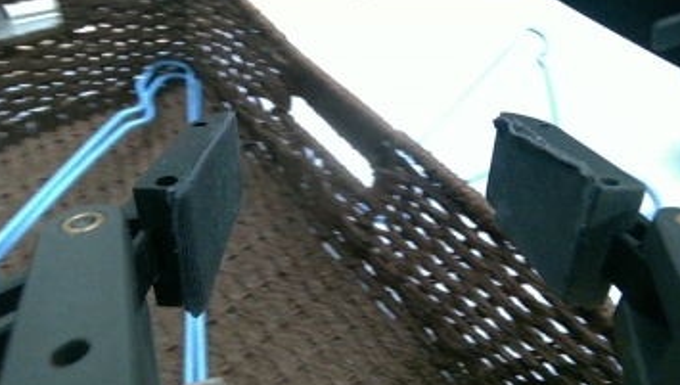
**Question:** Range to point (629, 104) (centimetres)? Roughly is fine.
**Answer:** 46 cm or so.

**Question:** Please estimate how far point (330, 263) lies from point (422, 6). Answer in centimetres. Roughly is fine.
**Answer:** About 40 cm, straight-line.

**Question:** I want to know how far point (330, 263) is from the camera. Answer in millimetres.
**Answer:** It's roughly 276 mm from the lens.

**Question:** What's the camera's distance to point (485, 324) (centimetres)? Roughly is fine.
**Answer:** 20 cm from the camera.

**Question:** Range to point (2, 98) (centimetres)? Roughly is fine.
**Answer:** I'd estimate 28 cm.

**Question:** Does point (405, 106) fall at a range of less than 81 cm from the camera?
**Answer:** Yes

